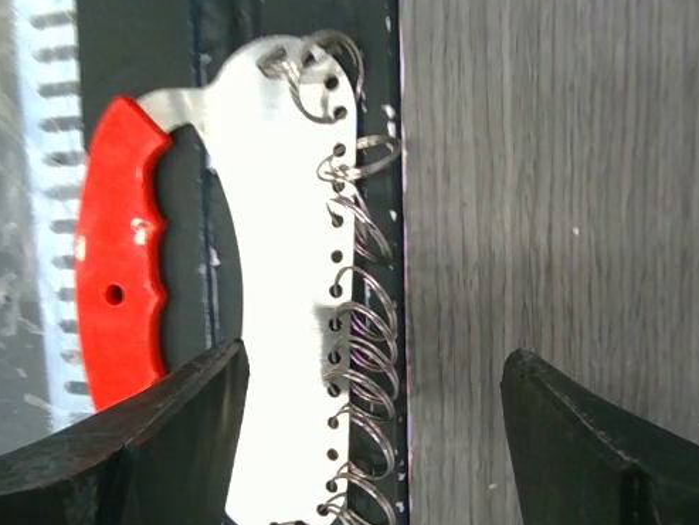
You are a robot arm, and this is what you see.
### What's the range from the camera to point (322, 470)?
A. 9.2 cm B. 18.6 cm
B.

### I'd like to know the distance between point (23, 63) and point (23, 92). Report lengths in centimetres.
0.9 cm

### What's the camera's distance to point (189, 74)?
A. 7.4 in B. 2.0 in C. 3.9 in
A.

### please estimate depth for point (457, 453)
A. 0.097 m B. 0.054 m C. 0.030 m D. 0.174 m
D.

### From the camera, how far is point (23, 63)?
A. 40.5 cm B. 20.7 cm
B.

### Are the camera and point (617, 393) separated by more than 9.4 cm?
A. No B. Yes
B.

